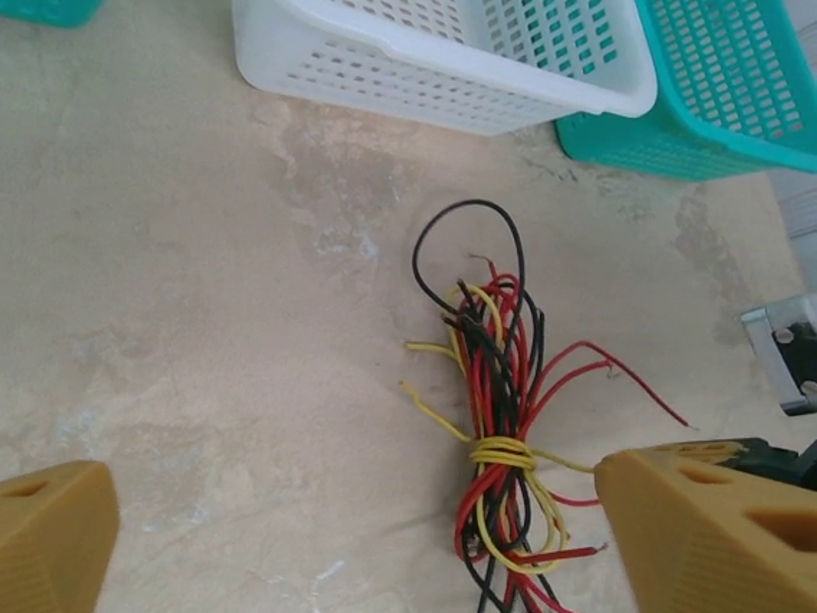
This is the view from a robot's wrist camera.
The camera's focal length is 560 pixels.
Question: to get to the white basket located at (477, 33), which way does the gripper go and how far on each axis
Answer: Right 91 mm; up 51 mm; forward 389 mm

